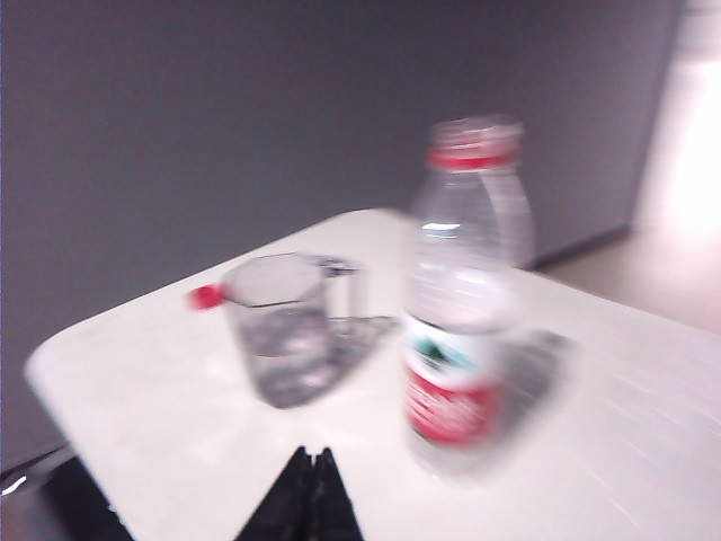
**how far between the surface at 128,372 and the surface at 675,395
(Unit: centimetres)**
47.2 cm.

**How much further away from here is the surface at 285,411 than the surface at 546,486? (Unit: centimetres)**
7.2 cm.

**How far is the surface at 128,372 from where the picture was taken? (Unit: centimetres)**
47.6 cm.

**Compare the surface at 258,395 with the surface at 572,328: which one is closer to the camera?**
The surface at 258,395.

**Tell me the distance between the surface at 546,486 and the surface at 572,328. (Unit: centimetres)**
19.3 cm.

**Would you say the surface at 675,395 sits under 30 cm away from the camera?**
Nope.

**What's the range from the camera to the surface at 696,358? (Unit: centimetres)**
45.2 cm.

